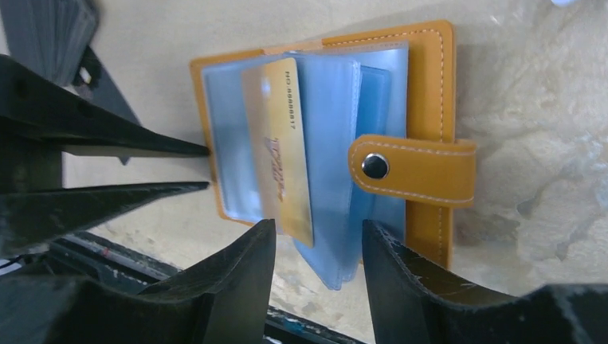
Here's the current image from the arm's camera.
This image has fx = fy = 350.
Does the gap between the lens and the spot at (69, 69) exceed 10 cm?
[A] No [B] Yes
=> B
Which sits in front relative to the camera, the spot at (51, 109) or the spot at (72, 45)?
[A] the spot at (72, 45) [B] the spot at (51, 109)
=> B
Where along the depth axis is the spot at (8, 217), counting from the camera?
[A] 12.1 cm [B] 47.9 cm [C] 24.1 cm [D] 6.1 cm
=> A
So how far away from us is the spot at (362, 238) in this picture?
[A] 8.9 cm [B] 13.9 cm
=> B
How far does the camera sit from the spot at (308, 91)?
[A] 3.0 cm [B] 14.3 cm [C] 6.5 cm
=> B
